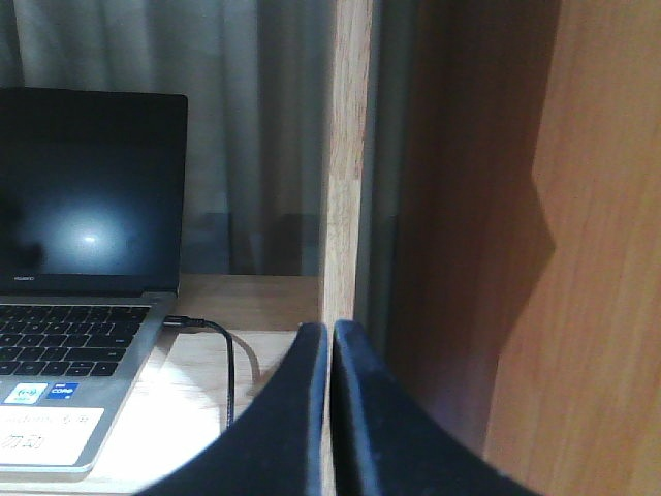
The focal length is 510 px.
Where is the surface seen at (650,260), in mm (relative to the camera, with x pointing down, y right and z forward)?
(15, 168, 266)

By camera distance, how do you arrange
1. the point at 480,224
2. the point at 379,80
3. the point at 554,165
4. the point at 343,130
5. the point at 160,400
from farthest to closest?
1. the point at 379,80
2. the point at 480,224
3. the point at 160,400
4. the point at 554,165
5. the point at 343,130

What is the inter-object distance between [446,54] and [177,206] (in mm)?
344

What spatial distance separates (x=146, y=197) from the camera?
542 millimetres

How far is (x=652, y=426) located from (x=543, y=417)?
0.095 m

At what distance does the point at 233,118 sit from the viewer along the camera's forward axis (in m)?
0.646

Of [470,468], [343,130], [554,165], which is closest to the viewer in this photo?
[470,468]

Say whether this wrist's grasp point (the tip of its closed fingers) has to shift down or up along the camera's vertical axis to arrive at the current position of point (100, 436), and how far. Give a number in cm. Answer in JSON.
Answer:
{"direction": "down", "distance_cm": 10.6}

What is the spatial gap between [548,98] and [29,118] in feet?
1.662

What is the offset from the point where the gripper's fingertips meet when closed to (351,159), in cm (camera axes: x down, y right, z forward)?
(-6.7, 1.2, 13.9)

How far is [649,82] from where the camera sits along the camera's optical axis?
0.880ft

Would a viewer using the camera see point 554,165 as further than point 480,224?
No

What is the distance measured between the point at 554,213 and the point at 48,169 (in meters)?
0.487

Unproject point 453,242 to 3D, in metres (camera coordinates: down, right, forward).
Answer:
(0.011, 0.135, 0.544)

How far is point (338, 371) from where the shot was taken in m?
0.098

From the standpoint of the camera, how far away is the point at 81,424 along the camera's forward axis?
35.2 centimetres

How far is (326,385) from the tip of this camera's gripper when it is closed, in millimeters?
20

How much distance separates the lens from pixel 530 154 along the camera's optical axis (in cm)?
36.9

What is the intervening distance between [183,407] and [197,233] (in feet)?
1.078

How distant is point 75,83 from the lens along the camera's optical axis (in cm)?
61.8

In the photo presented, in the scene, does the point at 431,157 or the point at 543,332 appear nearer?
the point at 543,332

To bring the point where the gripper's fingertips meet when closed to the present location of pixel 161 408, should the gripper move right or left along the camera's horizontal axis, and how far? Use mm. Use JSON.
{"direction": "left", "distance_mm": 124}

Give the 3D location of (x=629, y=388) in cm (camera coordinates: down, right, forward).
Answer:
(8.6, 16.6, 28.2)

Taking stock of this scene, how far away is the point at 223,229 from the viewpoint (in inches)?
27.27

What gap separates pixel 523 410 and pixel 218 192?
0.450 metres

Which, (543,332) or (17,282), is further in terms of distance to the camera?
(17,282)

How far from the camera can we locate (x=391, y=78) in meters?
0.684
